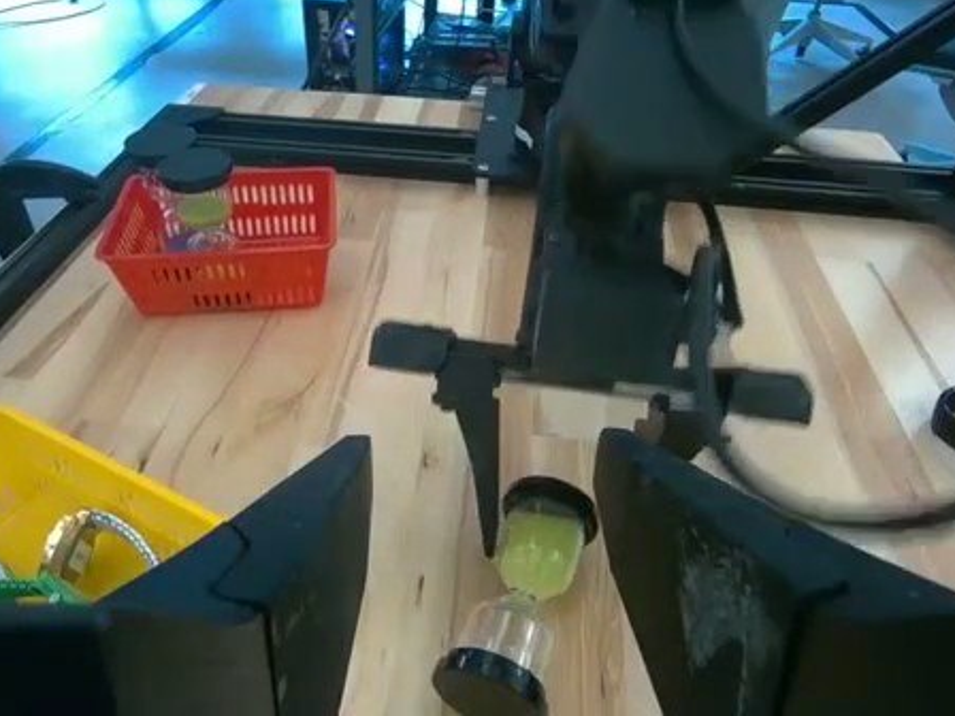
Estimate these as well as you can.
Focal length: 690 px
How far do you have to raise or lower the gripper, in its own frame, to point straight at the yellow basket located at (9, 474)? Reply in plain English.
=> The up/down move of the end effector in its own frame that lines it up with the yellow basket located at (9, 474) is 125 mm down.
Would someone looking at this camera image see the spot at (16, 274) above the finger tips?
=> Yes.
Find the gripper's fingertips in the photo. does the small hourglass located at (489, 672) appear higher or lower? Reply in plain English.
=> The small hourglass located at (489, 672) is lower in the photo.
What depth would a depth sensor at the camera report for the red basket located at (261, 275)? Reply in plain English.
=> The red basket located at (261, 275) lies at roughly 459 mm from the camera.
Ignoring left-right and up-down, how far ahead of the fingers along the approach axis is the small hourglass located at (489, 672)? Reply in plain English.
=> The forward offset of the small hourglass located at (489, 672) from the gripper's fingertips along the gripper's pointing direction is 95 mm.
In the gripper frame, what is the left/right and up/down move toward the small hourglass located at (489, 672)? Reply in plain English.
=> In the gripper's own frame, pointing the fingers straight at the small hourglass located at (489, 672) calls for a shift of 11 mm right and 142 mm down.
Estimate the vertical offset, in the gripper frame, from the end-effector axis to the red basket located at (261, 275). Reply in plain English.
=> The gripper's vertical error to the red basket located at (261, 275), expressed in its own frame, is 62 mm down.
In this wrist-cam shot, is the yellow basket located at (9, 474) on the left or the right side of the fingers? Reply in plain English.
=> In this image, the yellow basket located at (9, 474) sits on the gripper's left.
